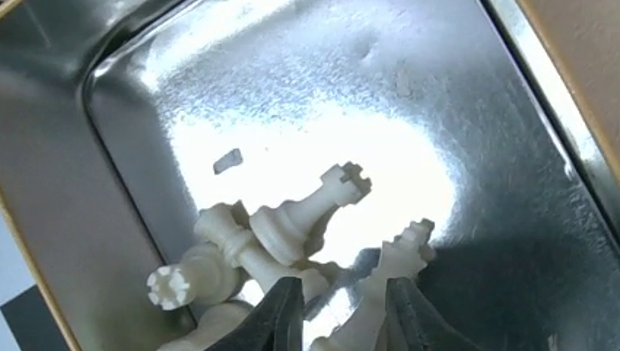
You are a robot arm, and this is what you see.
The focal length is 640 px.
Point to a gold-rimmed metal tin, then give the depth in inches. Format: JSON
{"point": [508, 158], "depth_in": 6}
